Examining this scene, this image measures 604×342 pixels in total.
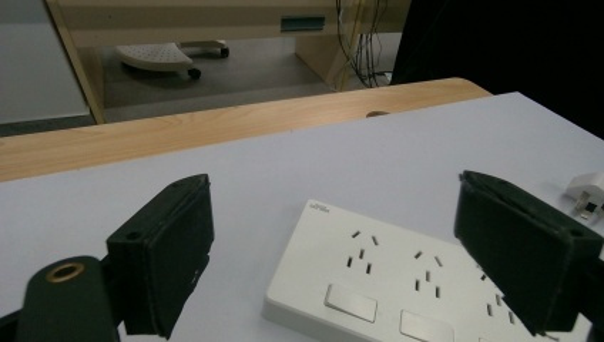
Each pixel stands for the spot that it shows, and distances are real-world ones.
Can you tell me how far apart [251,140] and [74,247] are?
0.174m

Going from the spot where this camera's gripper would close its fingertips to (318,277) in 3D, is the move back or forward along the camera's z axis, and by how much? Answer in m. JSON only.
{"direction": "forward", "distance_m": 0.077}

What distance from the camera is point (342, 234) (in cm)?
21.6

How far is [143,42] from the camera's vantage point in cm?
116.5

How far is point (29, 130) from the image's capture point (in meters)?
1.155

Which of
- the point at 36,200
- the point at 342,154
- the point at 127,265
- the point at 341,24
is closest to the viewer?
the point at 127,265

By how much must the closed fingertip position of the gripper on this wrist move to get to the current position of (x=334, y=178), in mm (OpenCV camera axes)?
(20, 0, 180)

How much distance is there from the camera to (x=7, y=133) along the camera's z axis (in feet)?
3.714

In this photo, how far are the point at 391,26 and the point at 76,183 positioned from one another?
1640mm

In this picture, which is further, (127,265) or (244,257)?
(244,257)

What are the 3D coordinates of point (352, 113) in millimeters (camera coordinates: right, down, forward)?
(69, -80, 425)

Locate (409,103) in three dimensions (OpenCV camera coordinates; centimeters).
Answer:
(16.1, -10.2, 46.3)

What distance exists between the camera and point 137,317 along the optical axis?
65 mm

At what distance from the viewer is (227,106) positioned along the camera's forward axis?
59.53 inches

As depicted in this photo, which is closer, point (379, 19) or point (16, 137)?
point (16, 137)

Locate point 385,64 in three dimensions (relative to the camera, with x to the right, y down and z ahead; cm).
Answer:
(47.7, -61.2, 177.5)

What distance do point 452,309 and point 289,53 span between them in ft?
6.826

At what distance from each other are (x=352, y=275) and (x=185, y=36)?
1.281 metres

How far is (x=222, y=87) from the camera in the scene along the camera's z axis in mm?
1641

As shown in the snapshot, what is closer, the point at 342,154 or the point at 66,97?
the point at 342,154

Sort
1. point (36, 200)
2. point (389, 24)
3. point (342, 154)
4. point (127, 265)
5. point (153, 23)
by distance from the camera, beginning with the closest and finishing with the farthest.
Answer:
point (127, 265)
point (36, 200)
point (342, 154)
point (153, 23)
point (389, 24)

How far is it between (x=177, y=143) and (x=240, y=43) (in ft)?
6.509

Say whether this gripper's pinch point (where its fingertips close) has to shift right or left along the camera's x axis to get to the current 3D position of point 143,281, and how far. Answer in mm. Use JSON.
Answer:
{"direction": "left", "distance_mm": 42}

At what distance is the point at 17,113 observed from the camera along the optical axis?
1105mm

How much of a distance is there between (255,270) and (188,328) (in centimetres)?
5.4

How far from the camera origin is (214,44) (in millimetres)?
1860

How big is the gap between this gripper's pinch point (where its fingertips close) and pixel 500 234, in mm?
55
